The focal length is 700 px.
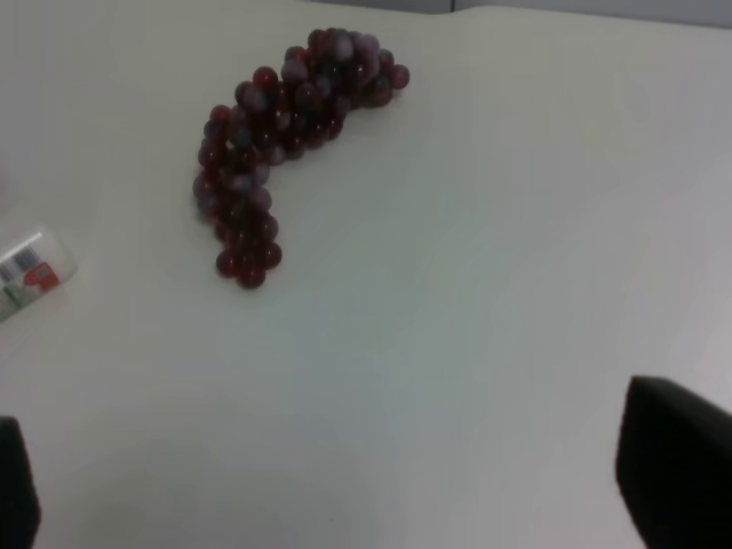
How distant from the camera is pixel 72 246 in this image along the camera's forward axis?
490mm

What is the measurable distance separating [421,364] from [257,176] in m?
0.18

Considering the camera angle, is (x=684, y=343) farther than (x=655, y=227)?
No

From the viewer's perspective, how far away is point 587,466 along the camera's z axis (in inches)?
15.14

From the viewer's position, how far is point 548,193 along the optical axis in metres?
0.50

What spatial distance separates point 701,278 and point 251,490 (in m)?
0.31

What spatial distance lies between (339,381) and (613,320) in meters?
0.17

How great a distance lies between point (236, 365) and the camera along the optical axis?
1.411 ft

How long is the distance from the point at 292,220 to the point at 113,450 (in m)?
0.19

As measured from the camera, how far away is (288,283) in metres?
0.46

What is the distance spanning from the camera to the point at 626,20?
0.61 metres

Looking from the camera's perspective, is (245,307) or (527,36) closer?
(245,307)

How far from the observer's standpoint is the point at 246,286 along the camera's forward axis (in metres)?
0.46

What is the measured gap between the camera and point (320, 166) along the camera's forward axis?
52.5 centimetres

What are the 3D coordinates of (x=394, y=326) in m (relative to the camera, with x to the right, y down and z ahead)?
(0.013, 0.023, 0.441)

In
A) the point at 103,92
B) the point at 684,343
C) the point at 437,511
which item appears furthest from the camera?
the point at 103,92

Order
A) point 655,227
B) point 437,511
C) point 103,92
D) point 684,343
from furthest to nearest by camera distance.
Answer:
point 103,92
point 655,227
point 684,343
point 437,511

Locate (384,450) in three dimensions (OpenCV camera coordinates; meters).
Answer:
(0.007, 0.090, 0.395)

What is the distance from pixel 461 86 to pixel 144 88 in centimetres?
26.1

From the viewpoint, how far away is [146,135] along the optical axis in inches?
21.75

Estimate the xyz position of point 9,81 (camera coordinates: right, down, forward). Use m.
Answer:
(-0.307, -0.175, 0.597)

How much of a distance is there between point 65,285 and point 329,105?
0.22 metres

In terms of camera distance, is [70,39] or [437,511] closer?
[437,511]
